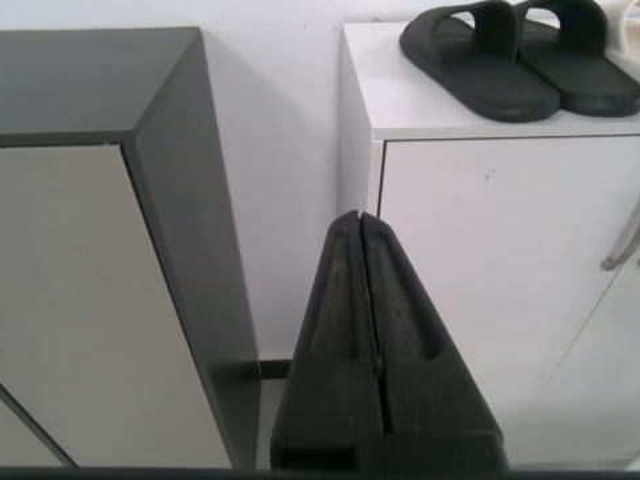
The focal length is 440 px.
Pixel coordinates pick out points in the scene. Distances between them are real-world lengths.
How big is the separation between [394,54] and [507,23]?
0.11 metres

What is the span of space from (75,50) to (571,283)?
594 mm

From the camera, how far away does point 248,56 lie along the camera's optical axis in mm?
590

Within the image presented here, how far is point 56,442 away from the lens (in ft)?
2.13

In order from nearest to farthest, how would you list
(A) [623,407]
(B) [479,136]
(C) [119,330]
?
(B) [479,136]
(C) [119,330]
(A) [623,407]

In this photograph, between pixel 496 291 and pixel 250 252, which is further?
pixel 250 252

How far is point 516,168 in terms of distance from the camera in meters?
0.38

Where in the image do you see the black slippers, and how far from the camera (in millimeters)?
(519, 54), 402 millimeters

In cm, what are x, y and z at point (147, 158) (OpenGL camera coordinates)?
(-14.9, 7.1, -37.7)

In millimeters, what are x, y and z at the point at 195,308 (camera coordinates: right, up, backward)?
(-145, -80, -507)

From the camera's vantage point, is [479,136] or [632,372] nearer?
[479,136]

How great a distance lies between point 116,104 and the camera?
38.0 centimetres

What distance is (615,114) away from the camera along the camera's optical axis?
1.173 feet

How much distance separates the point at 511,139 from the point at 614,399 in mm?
529

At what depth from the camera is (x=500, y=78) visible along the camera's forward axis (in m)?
0.37

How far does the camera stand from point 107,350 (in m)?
0.51

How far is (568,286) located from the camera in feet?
1.55

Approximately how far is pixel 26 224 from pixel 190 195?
0.16 meters
